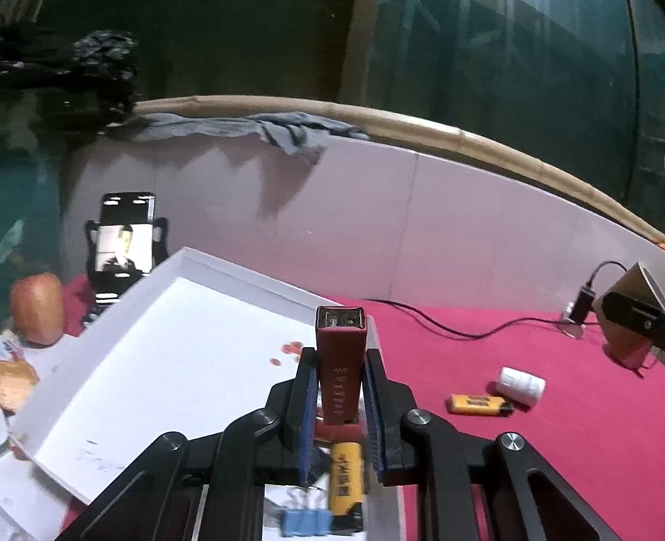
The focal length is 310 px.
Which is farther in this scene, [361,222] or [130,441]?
[361,222]

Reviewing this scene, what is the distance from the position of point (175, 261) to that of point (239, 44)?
476 millimetres

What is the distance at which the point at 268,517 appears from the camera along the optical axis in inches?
6.11

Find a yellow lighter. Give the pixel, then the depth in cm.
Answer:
(346, 479), 19.1 cm

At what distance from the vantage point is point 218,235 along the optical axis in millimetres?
451

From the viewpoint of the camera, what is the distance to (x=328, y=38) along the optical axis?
1.533 feet

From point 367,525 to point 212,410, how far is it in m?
0.152

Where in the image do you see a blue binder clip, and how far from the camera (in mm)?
(307, 522), 156 mm

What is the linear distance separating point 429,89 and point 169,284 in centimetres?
64.2

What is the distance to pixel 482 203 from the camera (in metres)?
0.473

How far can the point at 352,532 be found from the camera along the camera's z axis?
0.156 m

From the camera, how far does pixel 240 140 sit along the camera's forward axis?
0.403 meters

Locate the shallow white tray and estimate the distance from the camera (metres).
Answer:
[166,358], 0.248 metres

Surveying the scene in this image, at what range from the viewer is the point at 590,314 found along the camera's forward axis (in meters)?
0.582

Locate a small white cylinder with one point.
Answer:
(521, 385)

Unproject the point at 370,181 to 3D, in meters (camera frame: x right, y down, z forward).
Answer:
(0.056, -0.132, 0.445)

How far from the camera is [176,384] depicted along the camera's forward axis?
22.9cm

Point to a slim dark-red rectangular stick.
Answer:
(341, 363)

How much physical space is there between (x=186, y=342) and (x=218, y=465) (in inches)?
9.94

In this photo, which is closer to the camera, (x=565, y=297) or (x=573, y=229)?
(x=573, y=229)

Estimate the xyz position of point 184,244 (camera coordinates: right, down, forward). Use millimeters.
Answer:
(-232, -43, 449)

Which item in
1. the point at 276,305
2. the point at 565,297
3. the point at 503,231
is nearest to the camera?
the point at 276,305
